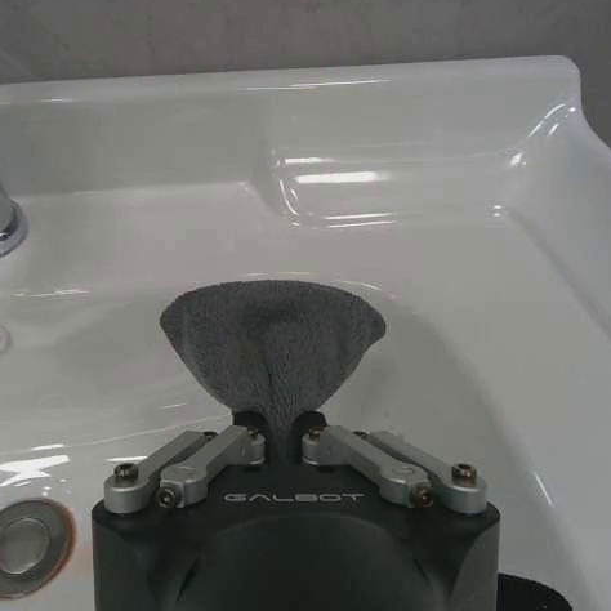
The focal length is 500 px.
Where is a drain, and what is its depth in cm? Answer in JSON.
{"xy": [21, 549], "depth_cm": 31.6}
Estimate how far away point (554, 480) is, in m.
0.23
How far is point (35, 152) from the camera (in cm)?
32.0
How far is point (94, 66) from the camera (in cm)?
31.5
